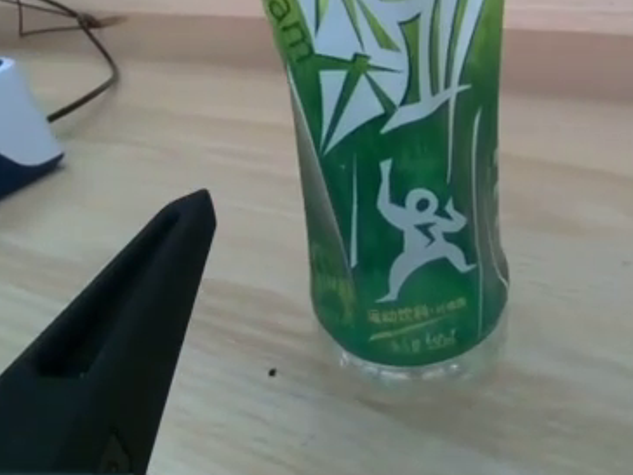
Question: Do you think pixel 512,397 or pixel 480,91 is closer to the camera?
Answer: Pixel 480,91

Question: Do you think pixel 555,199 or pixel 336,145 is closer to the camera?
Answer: Pixel 336,145

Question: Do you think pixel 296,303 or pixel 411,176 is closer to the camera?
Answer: Pixel 411,176

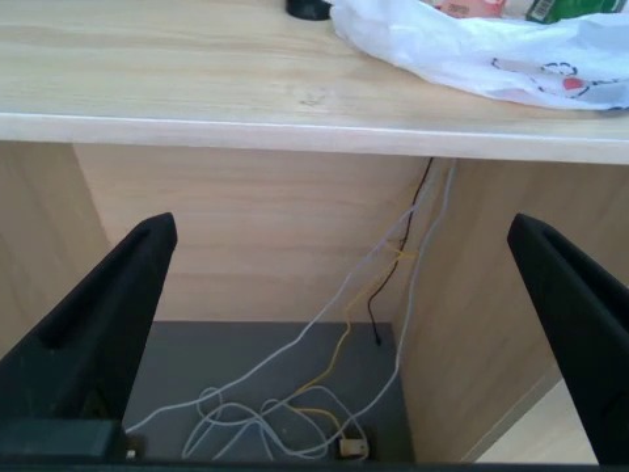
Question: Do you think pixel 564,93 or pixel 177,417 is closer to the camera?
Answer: Pixel 564,93

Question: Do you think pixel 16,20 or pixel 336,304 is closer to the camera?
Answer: Pixel 16,20

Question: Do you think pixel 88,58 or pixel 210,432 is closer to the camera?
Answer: Pixel 88,58

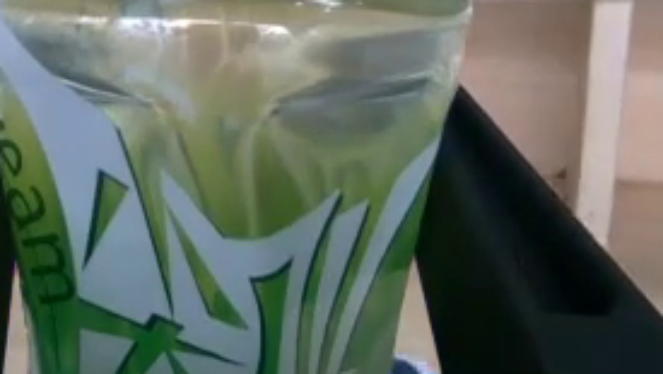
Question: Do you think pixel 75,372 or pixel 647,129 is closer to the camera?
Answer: Pixel 75,372

